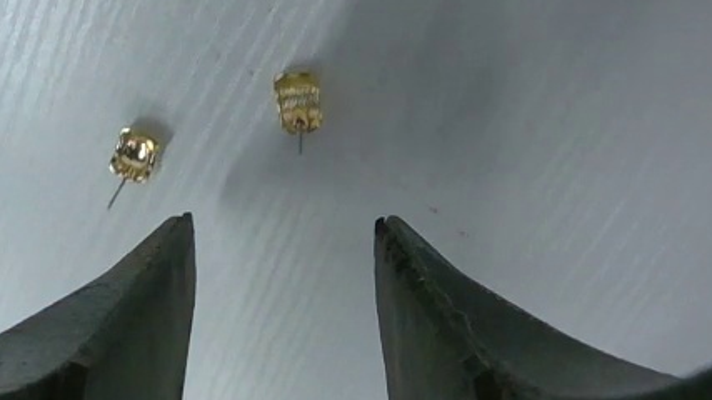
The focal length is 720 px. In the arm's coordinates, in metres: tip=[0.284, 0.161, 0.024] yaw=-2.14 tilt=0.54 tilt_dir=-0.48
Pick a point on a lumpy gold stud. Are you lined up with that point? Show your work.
Lumpy gold stud: at (295, 84)
Spot straight below the gripper: (286, 199)
Gap right in the picture ≈ 0.002 m
Gap up in the picture ≈ 0.028 m
Picture right, in the arm's axes = (cos(yaw), sin(yaw)) = (cos(-2.14), sin(-2.14)) = (-0.539, -0.842)
Picture up, in the arm's axes = (-sin(yaw), cos(yaw)) = (0.842, -0.539)
Move = gap right · picture right + gap up · picture up = 0.002 · (-0.539, -0.842) + 0.028 · (0.842, -0.539) = (0.022, -0.017) m
Goal = tip + move = (0.284, 0.161) + (0.022, -0.017) = (0.306, 0.144) m
Distance to move = √(0.022² + (-0.017)²) = 0.028 m
Lined up (within 0.02 m)? 0.028 ≥ 0.02, so no
